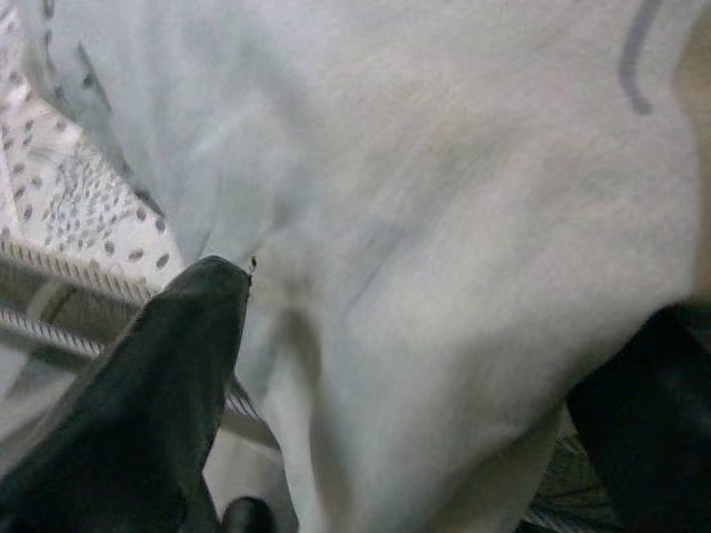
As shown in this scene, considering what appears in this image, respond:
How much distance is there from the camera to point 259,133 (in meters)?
0.099

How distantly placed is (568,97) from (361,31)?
36mm

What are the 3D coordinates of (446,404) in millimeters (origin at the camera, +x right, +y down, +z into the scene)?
(14, 21, 68)

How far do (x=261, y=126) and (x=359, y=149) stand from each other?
0.106ft

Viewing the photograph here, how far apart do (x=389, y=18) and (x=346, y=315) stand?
0.051 m

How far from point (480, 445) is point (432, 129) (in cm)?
4.9

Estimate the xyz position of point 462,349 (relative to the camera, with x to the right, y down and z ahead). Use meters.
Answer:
(0.015, 0.012, 0.065)

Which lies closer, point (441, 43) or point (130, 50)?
point (441, 43)

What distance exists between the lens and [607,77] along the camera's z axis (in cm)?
6.3

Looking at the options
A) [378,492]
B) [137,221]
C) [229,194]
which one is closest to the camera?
[378,492]

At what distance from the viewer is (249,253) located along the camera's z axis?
11.6 centimetres

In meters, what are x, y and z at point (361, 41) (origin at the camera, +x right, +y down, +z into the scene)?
(0.001, -0.037, 0.076)

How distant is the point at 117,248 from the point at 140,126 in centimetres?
13.4

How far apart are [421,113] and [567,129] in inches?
0.81

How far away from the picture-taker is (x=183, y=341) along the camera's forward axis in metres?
0.068

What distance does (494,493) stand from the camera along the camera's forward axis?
82 millimetres

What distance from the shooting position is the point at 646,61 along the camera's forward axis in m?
0.063

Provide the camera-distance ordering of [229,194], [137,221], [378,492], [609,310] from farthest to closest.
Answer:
[137,221] → [229,194] → [378,492] → [609,310]

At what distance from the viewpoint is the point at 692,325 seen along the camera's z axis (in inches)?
2.44

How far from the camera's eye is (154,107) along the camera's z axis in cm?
12.7

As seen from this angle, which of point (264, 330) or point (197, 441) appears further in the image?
point (264, 330)

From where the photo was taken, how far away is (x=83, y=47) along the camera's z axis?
0.155 meters

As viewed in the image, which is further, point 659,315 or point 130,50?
point 130,50
